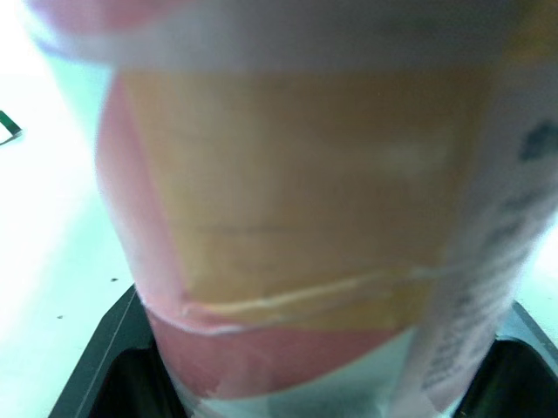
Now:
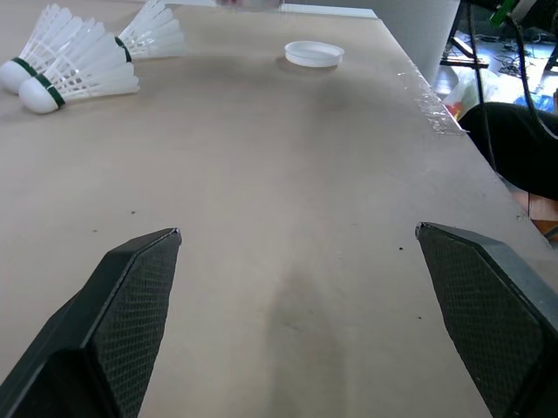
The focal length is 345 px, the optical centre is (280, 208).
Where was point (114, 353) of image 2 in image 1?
on the gripper
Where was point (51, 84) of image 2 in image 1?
out of view
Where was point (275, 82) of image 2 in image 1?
hidden
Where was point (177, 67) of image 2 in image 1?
hidden
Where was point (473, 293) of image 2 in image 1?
on the gripper
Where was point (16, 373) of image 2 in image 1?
on the gripper
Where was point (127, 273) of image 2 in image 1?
on the gripper
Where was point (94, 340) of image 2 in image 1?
on the gripper
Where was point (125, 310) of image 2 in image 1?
on the gripper
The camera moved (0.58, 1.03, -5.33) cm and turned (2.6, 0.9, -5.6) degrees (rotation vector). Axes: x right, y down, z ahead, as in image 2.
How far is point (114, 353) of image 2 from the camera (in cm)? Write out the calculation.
Same point in image 1: it moves with the camera, so can't triangulate
Depth ≈ 6.2 cm
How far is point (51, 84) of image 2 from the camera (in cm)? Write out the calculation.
Same point in image 1: out of view, so can't triangulate
Depth ≈ 24.1 cm
